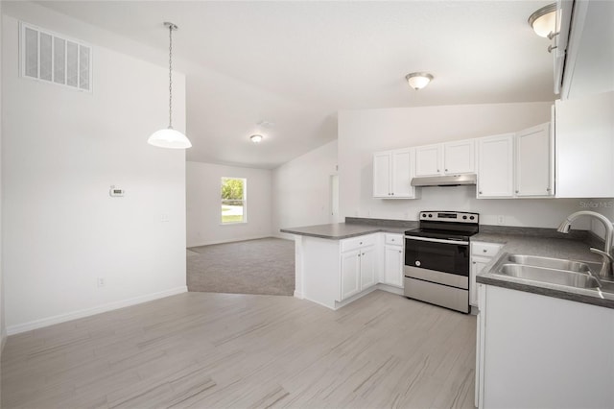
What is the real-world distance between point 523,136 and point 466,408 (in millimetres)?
2733

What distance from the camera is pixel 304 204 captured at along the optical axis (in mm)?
8422

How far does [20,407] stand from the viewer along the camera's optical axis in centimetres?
168

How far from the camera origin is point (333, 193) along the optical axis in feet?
25.4

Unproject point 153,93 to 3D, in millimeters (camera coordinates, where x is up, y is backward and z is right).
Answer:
(1454, -3492, -2008)

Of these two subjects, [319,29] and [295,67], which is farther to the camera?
[295,67]

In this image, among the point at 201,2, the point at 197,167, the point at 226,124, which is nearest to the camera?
the point at 201,2

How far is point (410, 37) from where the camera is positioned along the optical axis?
2371 millimetres

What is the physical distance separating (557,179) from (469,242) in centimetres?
117

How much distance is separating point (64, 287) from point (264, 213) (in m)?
6.78

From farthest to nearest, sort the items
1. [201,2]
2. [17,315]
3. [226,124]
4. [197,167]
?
[197,167]
[226,124]
[17,315]
[201,2]

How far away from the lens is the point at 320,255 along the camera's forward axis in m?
3.37

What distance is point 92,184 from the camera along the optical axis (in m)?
3.02

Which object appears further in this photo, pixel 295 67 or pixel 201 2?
pixel 295 67

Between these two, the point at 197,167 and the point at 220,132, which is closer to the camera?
the point at 220,132

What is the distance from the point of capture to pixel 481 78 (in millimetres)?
2918

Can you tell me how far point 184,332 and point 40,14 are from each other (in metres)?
3.32

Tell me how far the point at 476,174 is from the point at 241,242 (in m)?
6.76

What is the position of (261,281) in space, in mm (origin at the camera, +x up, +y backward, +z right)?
(-1263, -4352, -745)

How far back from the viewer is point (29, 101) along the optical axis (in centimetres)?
266

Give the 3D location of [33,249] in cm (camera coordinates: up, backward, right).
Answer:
(-45, -268, -276)

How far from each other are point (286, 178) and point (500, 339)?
7.99 metres

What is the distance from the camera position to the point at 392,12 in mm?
2088
